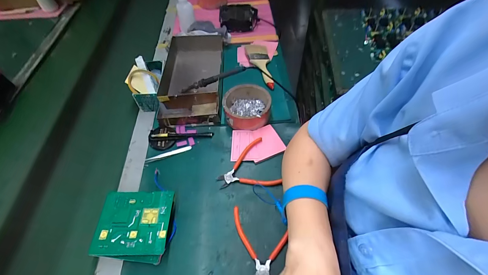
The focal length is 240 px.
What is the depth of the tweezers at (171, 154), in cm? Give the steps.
Opposite edges: (145, 161), (192, 146)
Real size parallel to the image plane ≈ 12.0 cm
Apparent size = √((192 − 145)² + (161 − 146)²) = 49 px
Depth = focal length × real size ÷ apparent size = 240 × 12.0 ÷ 49 = 58.8 cm
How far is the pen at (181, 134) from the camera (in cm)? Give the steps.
Opposite edges: (150, 135), (213, 134)
Real size parallel to the image plane ≈ 16.3 cm
Apparent size = √((213 − 150)² + (135 − 134)²) = 63 px
Depth = focal length × real size ÷ apparent size = 240 × 16.3 ÷ 63 = 62.1 cm
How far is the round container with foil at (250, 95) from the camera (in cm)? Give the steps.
Opposite edges: (222, 103), (271, 103)
Real size parallel to the image plane ≈ 12.8 cm
Apparent size = 271 − 222 = 49 px
Depth = focal length × real size ÷ apparent size = 240 × 12.8 ÷ 49 = 62.7 cm
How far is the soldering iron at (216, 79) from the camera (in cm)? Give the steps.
Opposite edges: (181, 90), (246, 68)
Real size parallel to the image plane ≈ 19.0 cm
Apparent size = √((246 − 181)² + (90 − 68)²) = 69 px
Depth = focal length × real size ÷ apparent size = 240 × 19.0 ÷ 69 = 66.1 cm
